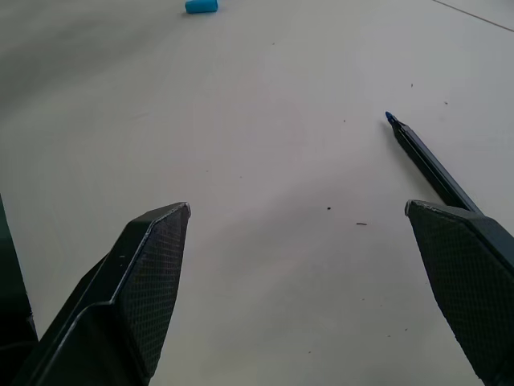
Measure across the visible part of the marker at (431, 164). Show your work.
Real size ≈ 1.2 cm
Edge pixels: (422, 172), (437, 159)
Apparent size = √((437 − 422)² + (172 − 159)²) = 20 px
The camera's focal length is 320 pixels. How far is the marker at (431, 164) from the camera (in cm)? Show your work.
Depth = focal length × real size / apparent size = 320 × 1.2 / 20 = 19.2 cm
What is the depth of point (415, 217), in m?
0.10
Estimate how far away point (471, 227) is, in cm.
7.2
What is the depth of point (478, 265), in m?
0.07
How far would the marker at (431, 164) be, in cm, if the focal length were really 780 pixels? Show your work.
Depth = focal length × real size / apparent size = 780 × 1.2 / 20 = 46.8 cm
